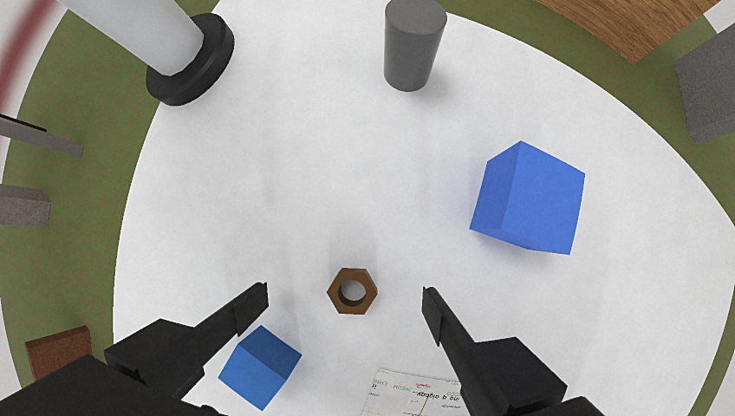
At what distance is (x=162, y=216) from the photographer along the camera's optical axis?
172 mm

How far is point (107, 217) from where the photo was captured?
82.8 centimetres

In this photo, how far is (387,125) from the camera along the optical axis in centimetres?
16.9

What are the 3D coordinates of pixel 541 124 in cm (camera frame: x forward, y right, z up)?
(16.5, 13.0, 6.2)

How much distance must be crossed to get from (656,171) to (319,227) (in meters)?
0.327

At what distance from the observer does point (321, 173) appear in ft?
0.554

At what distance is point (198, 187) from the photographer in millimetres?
172

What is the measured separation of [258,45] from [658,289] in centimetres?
44.1

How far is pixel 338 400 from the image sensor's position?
0.157 m

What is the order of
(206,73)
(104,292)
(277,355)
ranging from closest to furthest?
(277,355), (206,73), (104,292)

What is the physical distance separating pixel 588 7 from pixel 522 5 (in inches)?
13.41

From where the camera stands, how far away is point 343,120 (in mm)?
171

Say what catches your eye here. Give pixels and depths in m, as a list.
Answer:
- nut [347, 303]: 0.153 m
- cylinder [412, 42]: 0.116 m
- cube [259, 367]: 0.127 m
- card [413, 396]: 0.155 m

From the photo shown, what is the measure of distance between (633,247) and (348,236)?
0.815ft

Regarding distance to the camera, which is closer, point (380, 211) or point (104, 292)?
point (380, 211)

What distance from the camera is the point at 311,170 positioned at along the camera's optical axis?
0.169 meters

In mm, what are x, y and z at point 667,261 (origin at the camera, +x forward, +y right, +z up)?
(150, 314, -56)

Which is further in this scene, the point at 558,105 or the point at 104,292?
the point at 104,292
